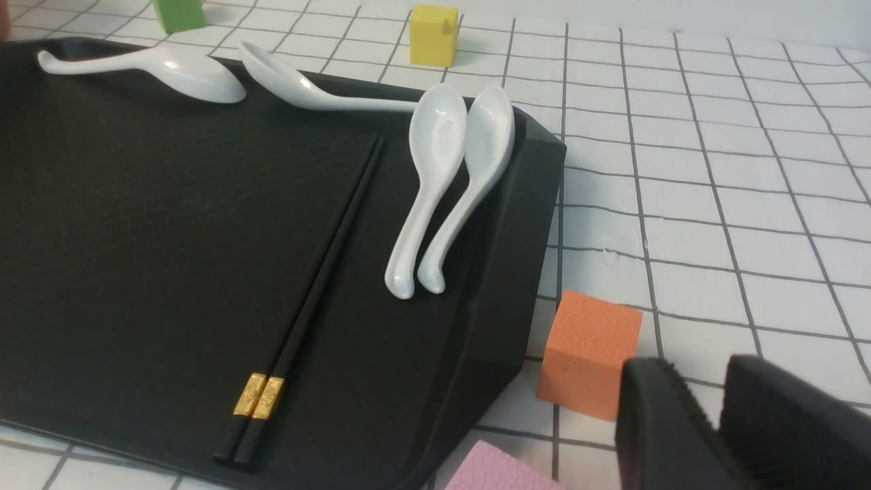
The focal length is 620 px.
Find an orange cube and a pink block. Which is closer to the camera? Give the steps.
Orange cube: pixel (588, 353), depth ≈ 24.6 cm
Pink block: pixel (497, 470), depth ≈ 20.9 cm
Depths: 20.9 < 24.6
Closer: pink block
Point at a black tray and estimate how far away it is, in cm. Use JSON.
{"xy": [136, 225], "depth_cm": 34.7}
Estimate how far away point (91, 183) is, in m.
0.373
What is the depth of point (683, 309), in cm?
31.7
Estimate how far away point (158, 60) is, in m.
0.435
